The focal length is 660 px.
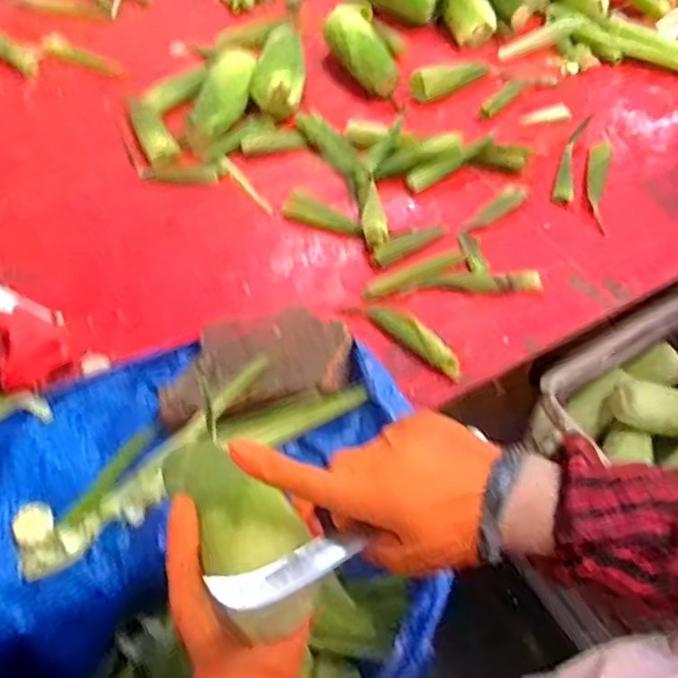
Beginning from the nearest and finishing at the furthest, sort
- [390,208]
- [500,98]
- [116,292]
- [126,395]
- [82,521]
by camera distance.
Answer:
[82,521] → [126,395] → [116,292] → [390,208] → [500,98]

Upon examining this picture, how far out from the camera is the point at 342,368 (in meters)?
0.707

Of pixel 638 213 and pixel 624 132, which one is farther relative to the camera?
pixel 624 132

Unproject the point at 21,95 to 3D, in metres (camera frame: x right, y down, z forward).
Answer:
(-0.530, -0.407, 1.053)

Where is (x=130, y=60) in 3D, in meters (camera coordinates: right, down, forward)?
(-0.365, -0.489, 1.107)

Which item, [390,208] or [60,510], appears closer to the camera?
[60,510]

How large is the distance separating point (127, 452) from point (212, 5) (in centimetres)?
91.6

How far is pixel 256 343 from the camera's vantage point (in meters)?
0.719

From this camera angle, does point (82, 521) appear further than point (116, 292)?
No

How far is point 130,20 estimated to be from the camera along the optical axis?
1.186 metres

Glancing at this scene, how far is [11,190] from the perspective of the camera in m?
0.923

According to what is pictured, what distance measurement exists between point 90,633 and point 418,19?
1.085 m

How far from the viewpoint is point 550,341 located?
0.790 metres

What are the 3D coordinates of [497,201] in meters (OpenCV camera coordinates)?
(0.219, -0.191, 0.908)

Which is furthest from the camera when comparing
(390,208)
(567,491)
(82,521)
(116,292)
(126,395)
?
(390,208)

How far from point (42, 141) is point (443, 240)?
633mm

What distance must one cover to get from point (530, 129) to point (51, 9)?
2.981 ft

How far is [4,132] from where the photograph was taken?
100.3cm

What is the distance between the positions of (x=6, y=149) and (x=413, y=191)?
624 millimetres

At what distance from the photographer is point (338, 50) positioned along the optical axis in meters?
1.074

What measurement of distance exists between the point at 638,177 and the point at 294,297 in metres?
0.519

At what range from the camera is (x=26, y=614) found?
0.619m

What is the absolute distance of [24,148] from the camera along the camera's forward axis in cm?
97.9
